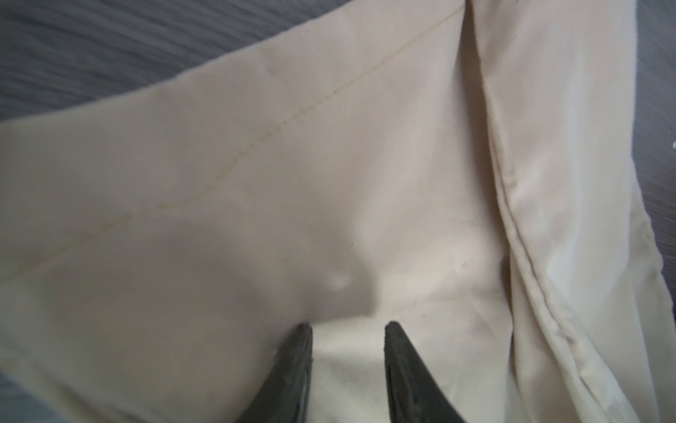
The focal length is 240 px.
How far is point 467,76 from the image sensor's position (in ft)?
0.325

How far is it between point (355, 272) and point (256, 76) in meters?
0.078

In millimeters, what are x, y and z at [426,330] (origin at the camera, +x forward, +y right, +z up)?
(118, 41, -60)

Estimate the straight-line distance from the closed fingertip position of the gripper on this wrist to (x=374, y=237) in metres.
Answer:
0.041

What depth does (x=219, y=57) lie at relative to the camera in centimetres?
7.6

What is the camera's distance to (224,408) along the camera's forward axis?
0.087 meters

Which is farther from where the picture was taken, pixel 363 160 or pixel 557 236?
pixel 557 236

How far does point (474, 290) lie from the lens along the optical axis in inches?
4.78

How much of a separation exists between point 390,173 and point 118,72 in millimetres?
93

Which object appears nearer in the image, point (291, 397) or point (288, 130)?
point (291, 397)

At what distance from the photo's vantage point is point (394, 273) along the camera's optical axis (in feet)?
0.350

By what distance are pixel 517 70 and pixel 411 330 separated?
119mm

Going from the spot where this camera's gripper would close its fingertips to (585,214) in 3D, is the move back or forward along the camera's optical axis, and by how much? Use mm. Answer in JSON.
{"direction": "forward", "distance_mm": 37}

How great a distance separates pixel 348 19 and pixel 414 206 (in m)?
0.072

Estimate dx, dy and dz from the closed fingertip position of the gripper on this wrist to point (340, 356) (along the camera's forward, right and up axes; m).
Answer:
(0.009, -0.001, -0.012)

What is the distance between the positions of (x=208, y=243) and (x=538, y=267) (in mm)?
155

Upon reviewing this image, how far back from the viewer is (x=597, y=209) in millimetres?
136

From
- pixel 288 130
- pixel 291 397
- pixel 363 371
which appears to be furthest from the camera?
pixel 363 371

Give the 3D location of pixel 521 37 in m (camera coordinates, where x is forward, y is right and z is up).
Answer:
(0.098, 0.073, 0.064)

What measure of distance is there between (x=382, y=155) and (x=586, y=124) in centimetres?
10.9

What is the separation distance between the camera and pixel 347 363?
10.5cm

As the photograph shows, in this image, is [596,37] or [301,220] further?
[596,37]

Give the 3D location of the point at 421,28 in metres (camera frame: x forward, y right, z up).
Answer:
(0.092, 0.030, 0.064)

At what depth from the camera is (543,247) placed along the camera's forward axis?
12.2 cm

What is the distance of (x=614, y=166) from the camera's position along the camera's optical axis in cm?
13.4

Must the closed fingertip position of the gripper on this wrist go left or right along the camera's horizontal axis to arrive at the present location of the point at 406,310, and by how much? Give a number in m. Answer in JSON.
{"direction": "right", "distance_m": 0.030}

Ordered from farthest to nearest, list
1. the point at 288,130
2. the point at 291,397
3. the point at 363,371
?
the point at 363,371 > the point at 288,130 > the point at 291,397
